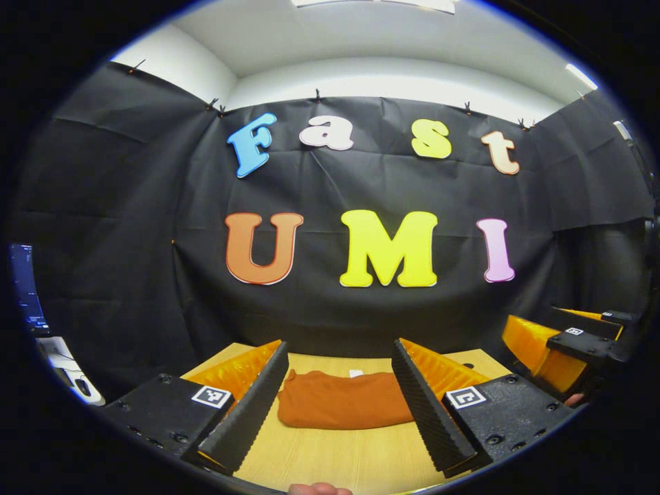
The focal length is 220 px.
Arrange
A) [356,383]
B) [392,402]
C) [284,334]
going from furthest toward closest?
1. [284,334]
2. [356,383]
3. [392,402]

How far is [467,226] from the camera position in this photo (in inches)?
27.16

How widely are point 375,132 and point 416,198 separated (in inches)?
14.02

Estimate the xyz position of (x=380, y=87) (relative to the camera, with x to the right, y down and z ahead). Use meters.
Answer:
(0.228, -0.903, 0.792)

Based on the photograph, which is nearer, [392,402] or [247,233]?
[392,402]

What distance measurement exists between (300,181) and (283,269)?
0.36 meters

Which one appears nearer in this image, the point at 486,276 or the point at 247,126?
the point at 486,276

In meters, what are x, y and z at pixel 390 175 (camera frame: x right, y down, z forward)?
(0.218, -0.299, 0.741)

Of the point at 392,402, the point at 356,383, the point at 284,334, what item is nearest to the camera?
the point at 392,402

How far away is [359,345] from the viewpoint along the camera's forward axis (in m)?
0.72

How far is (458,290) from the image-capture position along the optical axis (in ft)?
2.19

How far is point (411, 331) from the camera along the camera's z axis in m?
0.69

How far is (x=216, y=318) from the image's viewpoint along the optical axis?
0.78 m

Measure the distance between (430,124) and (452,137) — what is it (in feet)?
0.38

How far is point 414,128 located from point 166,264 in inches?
48.03

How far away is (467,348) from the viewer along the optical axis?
669mm

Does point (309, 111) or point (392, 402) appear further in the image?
point (309, 111)

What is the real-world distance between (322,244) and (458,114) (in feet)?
3.10

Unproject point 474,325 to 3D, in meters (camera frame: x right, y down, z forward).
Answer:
(0.555, 0.343, 0.667)

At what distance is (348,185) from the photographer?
0.75 m

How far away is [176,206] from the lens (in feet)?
2.54

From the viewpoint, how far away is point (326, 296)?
0.73 metres

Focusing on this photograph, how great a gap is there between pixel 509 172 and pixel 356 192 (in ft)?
2.30
